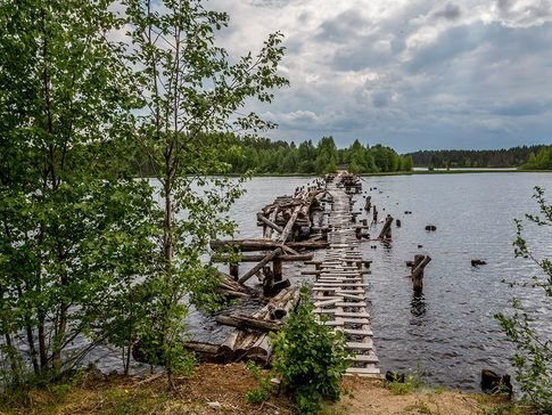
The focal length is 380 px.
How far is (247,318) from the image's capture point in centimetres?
1030

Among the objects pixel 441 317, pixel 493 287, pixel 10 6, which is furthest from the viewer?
pixel 493 287

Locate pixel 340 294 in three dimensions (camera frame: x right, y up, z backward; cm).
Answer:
(240, -318, -1350)

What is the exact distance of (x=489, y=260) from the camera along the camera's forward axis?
22721 millimetres

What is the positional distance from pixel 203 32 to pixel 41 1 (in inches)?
86.7

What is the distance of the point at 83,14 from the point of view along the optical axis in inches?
255

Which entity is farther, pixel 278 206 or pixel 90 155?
pixel 278 206

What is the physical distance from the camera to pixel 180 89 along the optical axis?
6462 mm

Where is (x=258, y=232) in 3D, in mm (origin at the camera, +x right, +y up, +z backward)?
(-1303, -2233, -34085)

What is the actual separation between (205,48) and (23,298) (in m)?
4.41

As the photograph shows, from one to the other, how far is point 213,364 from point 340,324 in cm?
372

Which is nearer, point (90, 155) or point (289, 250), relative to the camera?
point (90, 155)

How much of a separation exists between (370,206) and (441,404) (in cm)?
4266

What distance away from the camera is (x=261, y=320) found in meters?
10.2

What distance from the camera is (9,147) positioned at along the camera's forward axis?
20.1ft

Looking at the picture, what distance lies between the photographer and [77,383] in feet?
23.6

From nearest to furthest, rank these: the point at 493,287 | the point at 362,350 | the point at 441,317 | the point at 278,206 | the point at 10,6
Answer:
the point at 10,6 → the point at 362,350 → the point at 441,317 → the point at 493,287 → the point at 278,206

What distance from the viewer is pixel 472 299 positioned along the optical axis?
1615 centimetres

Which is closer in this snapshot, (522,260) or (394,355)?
(394,355)

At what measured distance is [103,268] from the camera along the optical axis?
6.07m

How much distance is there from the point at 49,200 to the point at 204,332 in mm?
9224

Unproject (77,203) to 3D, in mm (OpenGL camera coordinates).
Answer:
(-2675, 31, -5734)

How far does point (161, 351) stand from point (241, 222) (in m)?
32.0
